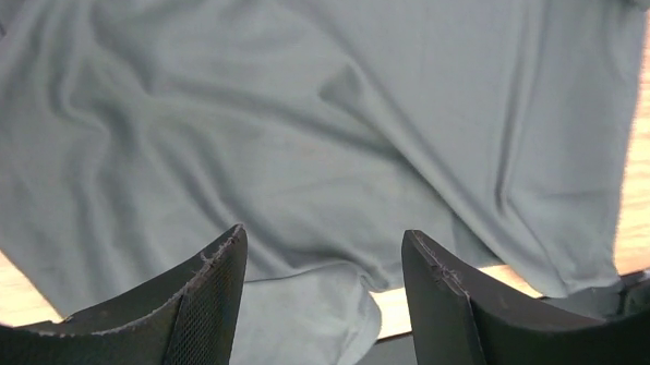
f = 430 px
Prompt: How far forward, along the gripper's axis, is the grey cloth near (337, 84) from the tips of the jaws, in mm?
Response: 164 mm

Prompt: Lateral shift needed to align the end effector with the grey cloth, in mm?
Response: right 5 mm

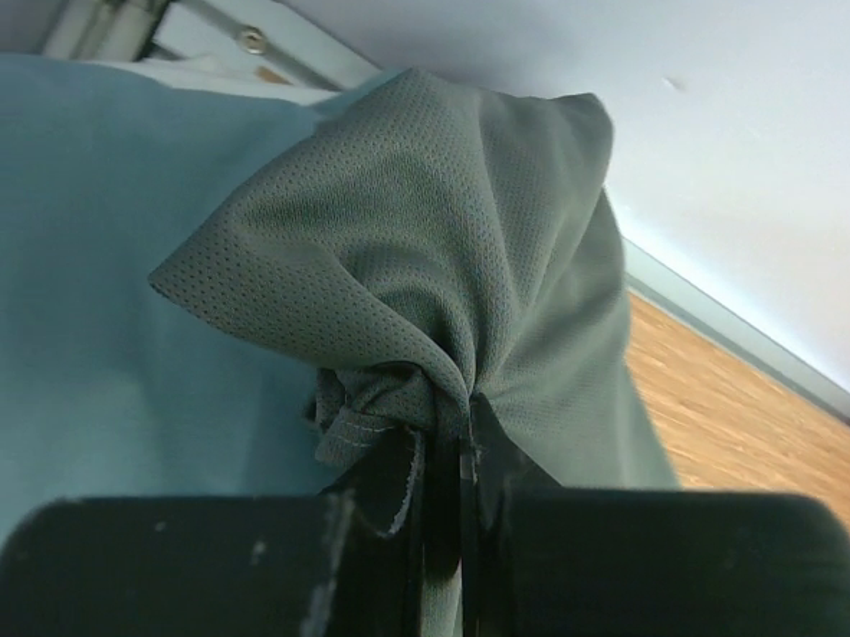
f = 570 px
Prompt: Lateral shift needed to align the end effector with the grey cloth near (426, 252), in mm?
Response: left 4 mm

